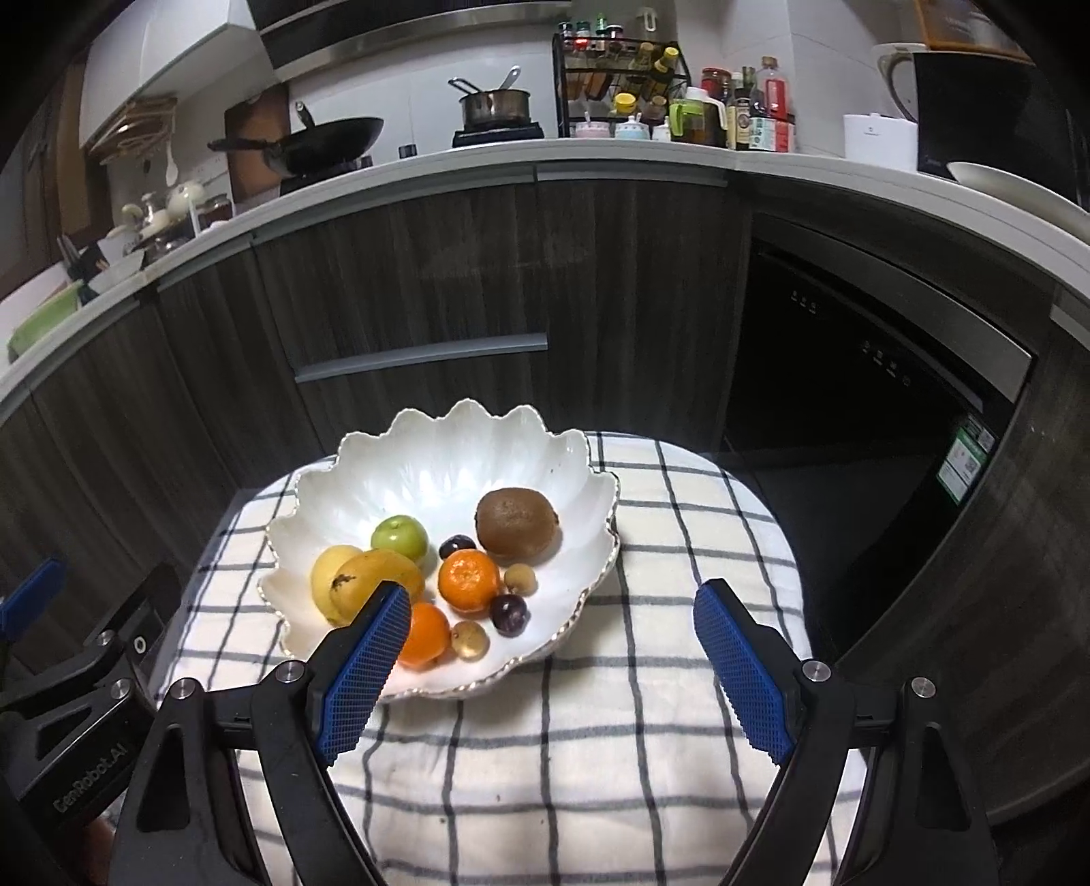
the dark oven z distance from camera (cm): 42.0
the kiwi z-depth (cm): 31.0
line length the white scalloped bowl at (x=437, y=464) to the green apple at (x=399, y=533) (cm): 11.2
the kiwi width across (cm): 6.4
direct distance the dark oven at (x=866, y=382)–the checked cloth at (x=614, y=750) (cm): 50.7
